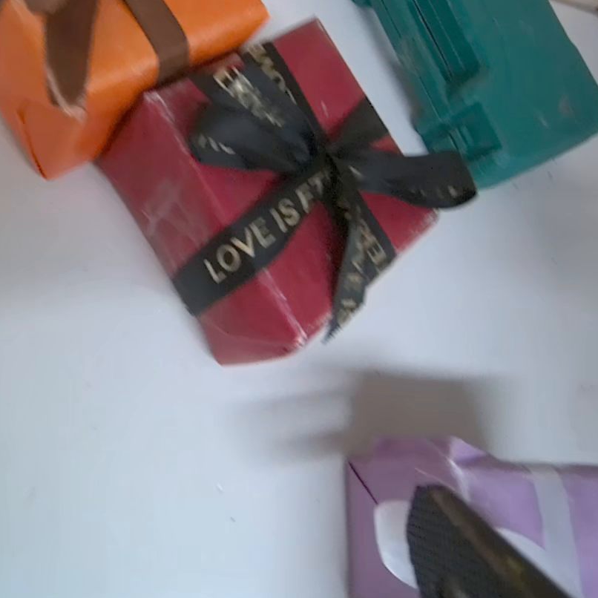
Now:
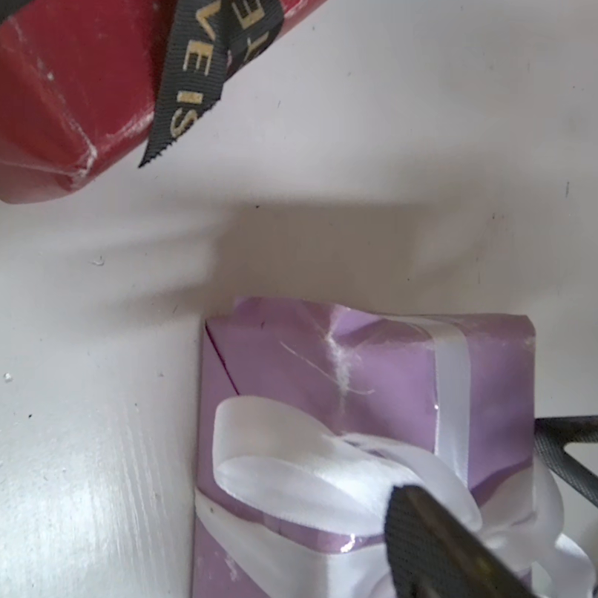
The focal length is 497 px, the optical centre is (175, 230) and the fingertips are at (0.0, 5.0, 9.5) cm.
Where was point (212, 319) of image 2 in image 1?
[353, 458]
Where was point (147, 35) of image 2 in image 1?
[325, 272]
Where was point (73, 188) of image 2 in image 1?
[285, 355]
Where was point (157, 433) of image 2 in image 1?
[318, 551]
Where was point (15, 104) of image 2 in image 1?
[262, 310]
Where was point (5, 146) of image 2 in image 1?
[251, 332]
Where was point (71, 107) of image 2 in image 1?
[293, 311]
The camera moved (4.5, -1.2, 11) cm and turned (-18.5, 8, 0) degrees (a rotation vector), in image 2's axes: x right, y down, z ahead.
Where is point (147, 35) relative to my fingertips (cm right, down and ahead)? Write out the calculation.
In image 1: (325, 272)
Lens distortion: small
Corrected for the turn = (325, 272) rotated by (18.5, -8, 0) degrees = (254, 110)
Shift in x = 254 - 147 = 107 px
Pixels from centre = 254 - 175 = 79 px
Depth = (focal length × move right - pixels from centre × move ahead) / shift = (497 × 4.5 - 79 × 11) / 107 = (2236.5 - 869) / 107 = 1367.5 / 107 = 12.8 cm
Right of the camera ≈ -0.7 cm
Down from the camera ≈ -4.7 cm
From the fingertips = (right, down, depth) - fingertips = (-0.7, -4.7, 12.8) - (0.0, 5.0, 9.5) = (-0.7, -9.7, 3.3) cm
Between the fingers? no
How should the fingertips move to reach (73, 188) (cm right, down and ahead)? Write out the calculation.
In image 1: (285, 355)
Lens distortion: small
Corrected for the turn = (285, 355) rotated by (18.5, -8, 0) degrees = (211, 191)
Shift in x = 211 - 73 = 138 px
Pixels from centre = 211 - 175 = 36 px
Depth = (focal length × move right - pixels from centre × move ahead) / shift = (497 × 4.5 - 36 × 11) / 138 = (2236.5 - 396) / 138 = 1840.5 / 138 = 13.3 cm
Right of the camera = (x - centre x) × depth / focal length = (73 - 175) × 13.3 / 497 = -2.7 cm
Down from the camera = (y - centre y) × depth / focal length = (188 - 230) × 13.3 / 497 = -1.1 cm
From the fingertips = (right, down, depth) - fingertips = (-2.7, -1.1, 13.3) - (0.0, 5.0, 9.5) = (-2.7, -6.1, 3.8) cm
Between the fingers? no
